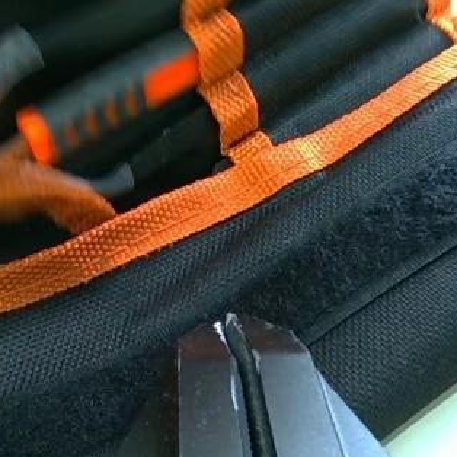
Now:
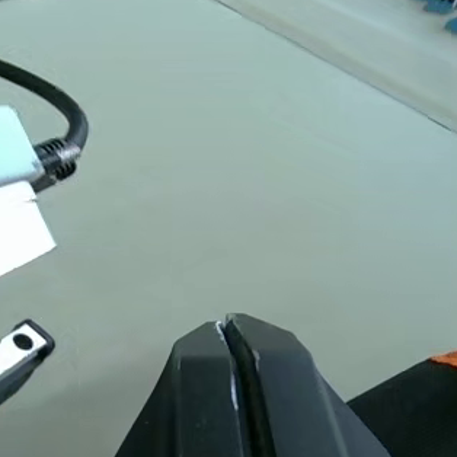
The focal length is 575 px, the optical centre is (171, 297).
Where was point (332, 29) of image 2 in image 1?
out of view
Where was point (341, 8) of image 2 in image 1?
out of view
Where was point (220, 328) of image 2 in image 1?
on the gripper
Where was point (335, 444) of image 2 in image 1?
on the gripper
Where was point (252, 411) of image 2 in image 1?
on the gripper
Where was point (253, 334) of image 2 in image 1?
on the gripper
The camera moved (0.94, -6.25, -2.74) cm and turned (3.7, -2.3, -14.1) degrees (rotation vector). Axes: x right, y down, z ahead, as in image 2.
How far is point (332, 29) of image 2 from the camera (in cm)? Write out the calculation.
Match in image 1: out of view, so can't triangulate
Depth by eye ~ 40.9 cm
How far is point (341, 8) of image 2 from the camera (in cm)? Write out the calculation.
Match in image 1: out of view, so can't triangulate
Depth by eye ~ 44.0 cm
